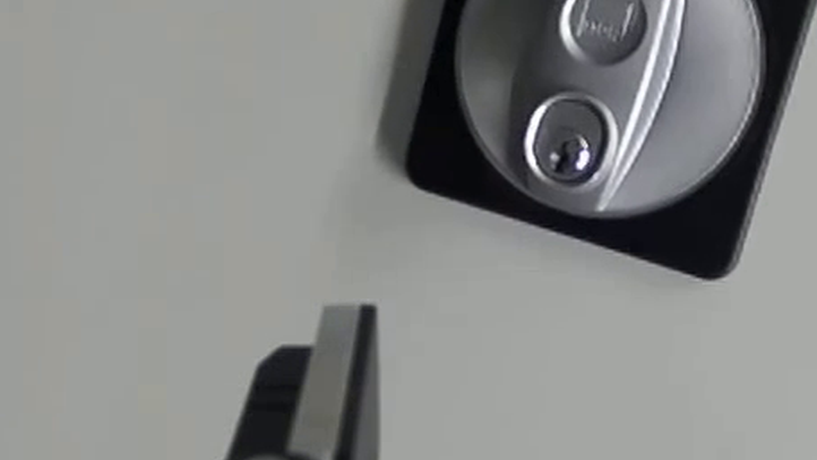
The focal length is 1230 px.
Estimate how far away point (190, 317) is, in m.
0.339
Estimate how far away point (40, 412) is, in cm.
35.6
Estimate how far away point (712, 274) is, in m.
0.289
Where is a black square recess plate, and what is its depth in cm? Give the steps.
Location: (685, 237)
Endpoints: (445, 3), (781, 104)
Size in pixels = √((781 - 445)² + (104 - 3)²) = 351 px
Real size ≈ 8.5 cm
Distance from the camera = focal length · real size / size in pixels = 1230 · 8.5 / 351 = 29.8 cm
